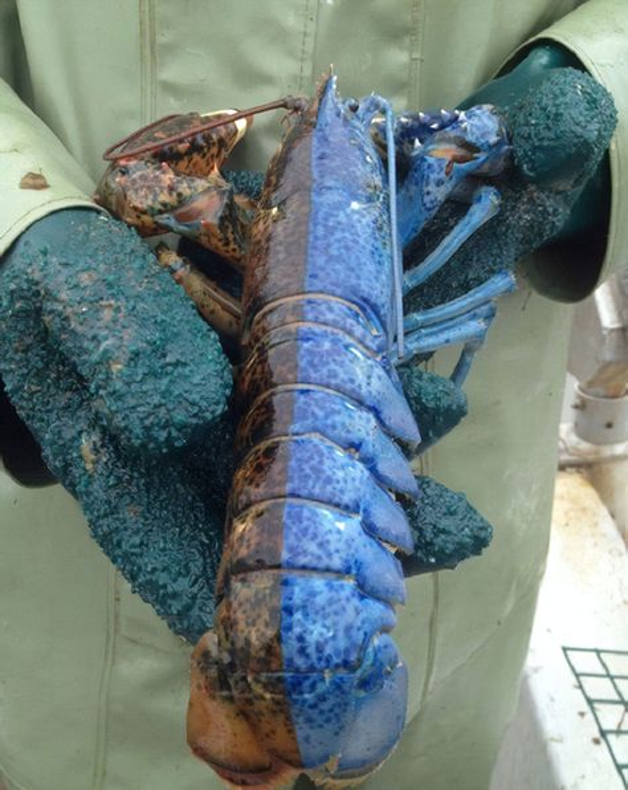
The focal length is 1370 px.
Operator: Depth of the blue claw @ (449, 166) from the viewer? A rough figure will do.
Robot: About 53 cm.
Operator: Tell me how far into the scene the lobster leg @ (459, 322) sits, measured from the camera. A rough figure will do.
Robot: About 54 cm.
Operator: Depth of the lobster antenna @ (395, 232) from the viewer? A rough figure will do.
Robot: About 53 cm.
Operator: Work out how far the lobster walking leg @ (455, 237) is from the camera's viewpoint. A rough figure will do.
Robot: About 52 cm.
Operator: camera-to-spot at pixel (70, 593) minus camera-to-spot at pixel (396, 436)? A rough figure will do.
Robot: About 9 cm.
Operator: Of the lobster @ (330, 435) and the spot at pixel (16, 659), is the latter farther from the camera?
Robot: Yes.
Operator: How far away from the viewer does the teal rubber glove @ (535, 182) sit? A rough figure will do.
Robot: About 52 cm.
